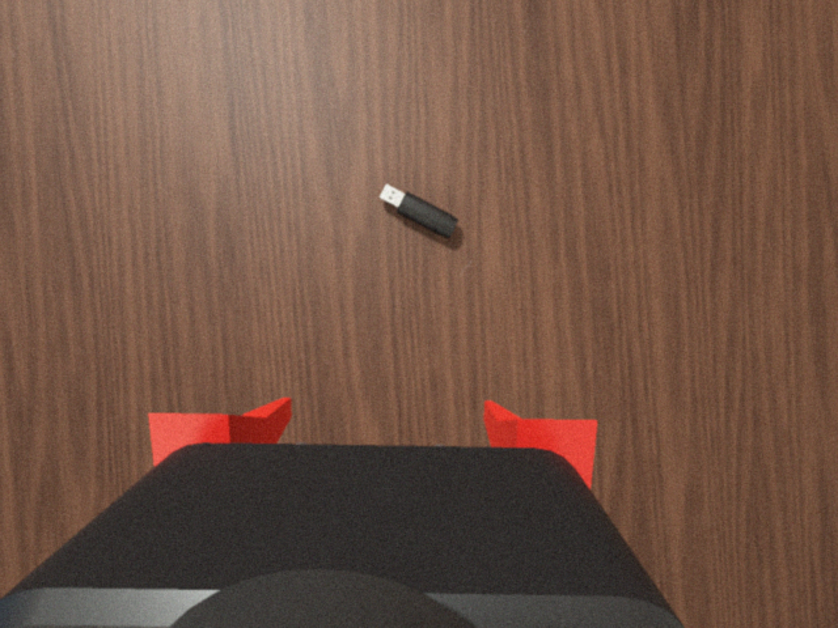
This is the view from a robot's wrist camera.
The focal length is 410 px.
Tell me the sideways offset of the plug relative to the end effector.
1.3 centimetres right.
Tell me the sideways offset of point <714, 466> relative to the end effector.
18.8 centimetres right.
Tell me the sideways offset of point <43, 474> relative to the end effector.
20.0 centimetres left.
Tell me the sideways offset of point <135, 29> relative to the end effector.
14.8 centimetres left.
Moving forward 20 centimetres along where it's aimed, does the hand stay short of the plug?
No.
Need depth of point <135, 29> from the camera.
23.0 centimetres.
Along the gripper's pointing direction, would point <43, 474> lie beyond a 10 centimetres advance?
No.
